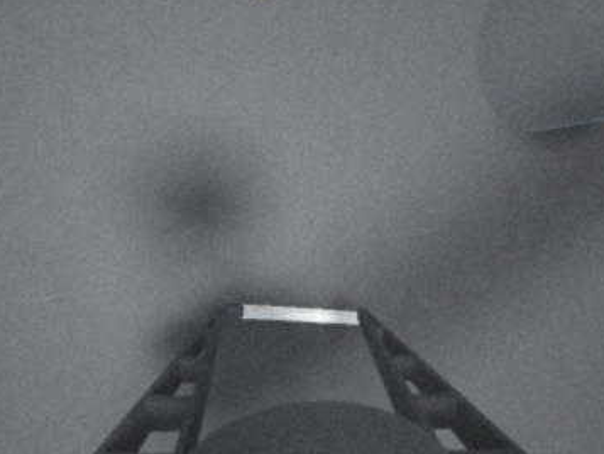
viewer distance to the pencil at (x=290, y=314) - 0.183 m
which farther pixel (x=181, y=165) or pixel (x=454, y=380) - pixel (x=454, y=380)
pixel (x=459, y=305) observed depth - 0.223 m
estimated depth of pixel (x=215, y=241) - 0.174 m
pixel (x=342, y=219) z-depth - 0.194 m
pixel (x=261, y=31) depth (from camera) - 0.171 m
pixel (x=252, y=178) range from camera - 0.177 m
